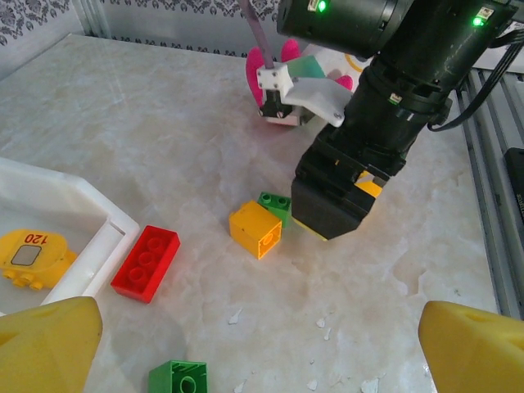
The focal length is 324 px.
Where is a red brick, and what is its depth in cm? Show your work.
Location: (146, 263)
Edge pixels: (128, 296), (163, 229)
Span in pixels = sqrt((163 - 128)^2 + (296 - 229)^2) = 76 px
Physical span ≈ 6.5 cm
Depth = focal length * physical span / span in pixels = 324 * 6.5 / 76 = 27.7 cm
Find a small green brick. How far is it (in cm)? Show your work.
Location: (275, 205)
Edge pixels: (271, 212), (286, 196)
Span in pixels = sqrt((286 - 271)^2 + (212 - 196)^2) = 22 px
Physical span ≈ 2.1 cm
Depth = focal length * physical span / span in pixels = 324 * 2.1 / 22 = 30.9 cm
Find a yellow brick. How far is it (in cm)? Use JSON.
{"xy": [254, 229], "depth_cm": 29.1}
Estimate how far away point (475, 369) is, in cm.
7.2
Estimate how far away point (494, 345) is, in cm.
6.7
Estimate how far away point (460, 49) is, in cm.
18.1
